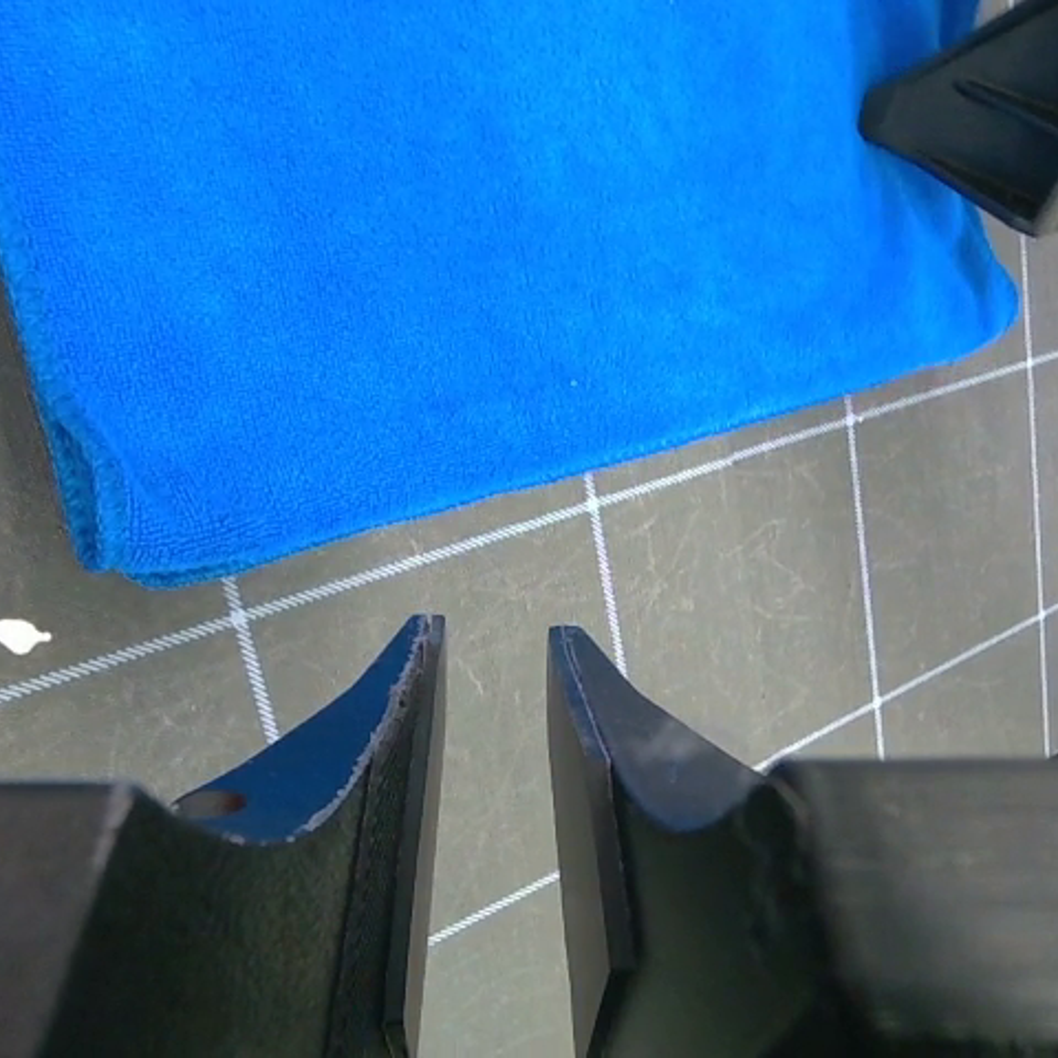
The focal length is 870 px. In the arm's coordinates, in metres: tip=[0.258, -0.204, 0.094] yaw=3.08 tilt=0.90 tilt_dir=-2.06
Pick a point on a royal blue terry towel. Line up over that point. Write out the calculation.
Royal blue terry towel: pixel (358, 265)
Where the gripper would land: (348, 581)
Error right in the picture ≈ -0.002 m
Error up in the picture ≈ 0.075 m
Picture right, in the arm's axes = (cos(yaw), sin(yaw)) = (cos(3.08), sin(3.08)) = (-0.998, 0.062)
Picture up, in the arm's axes = (-sin(yaw), cos(yaw)) = (-0.062, -0.998)
Move = error right × picture right + error up × picture up = -0.002 × (-0.998, 0.062) + 0.075 × (-0.062, -0.998) = (-0.003, -0.075) m
New position = tip + move = (0.258, -0.204) + (-0.003, -0.075) = (0.255, -0.279) m
Distance to move = √((-0.003)² + (-0.075)²) = 0.075 m
Already lined up (within 0.02 m)? 0.075 ≥ 0.02, so no
